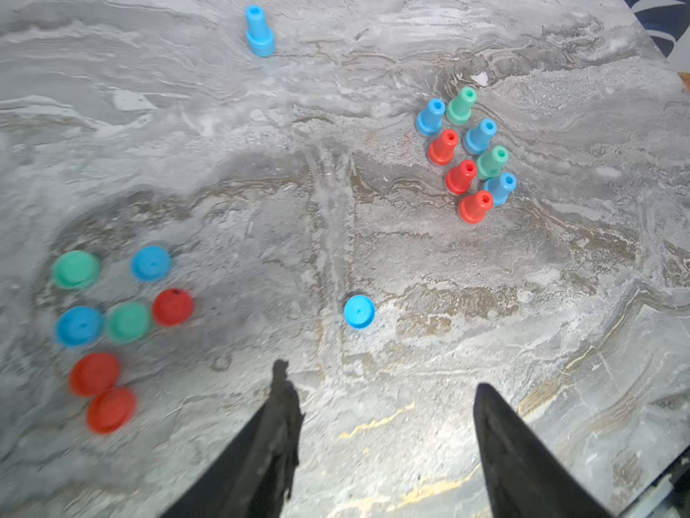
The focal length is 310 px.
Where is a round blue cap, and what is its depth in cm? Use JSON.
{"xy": [358, 308], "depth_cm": 26.0}
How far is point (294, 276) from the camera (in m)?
0.260
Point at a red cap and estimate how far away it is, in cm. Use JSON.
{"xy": [94, 376], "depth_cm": 21.2}
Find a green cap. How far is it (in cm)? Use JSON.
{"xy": [75, 268], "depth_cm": 22.9}
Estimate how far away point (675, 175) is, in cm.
36.4
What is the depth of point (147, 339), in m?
0.229
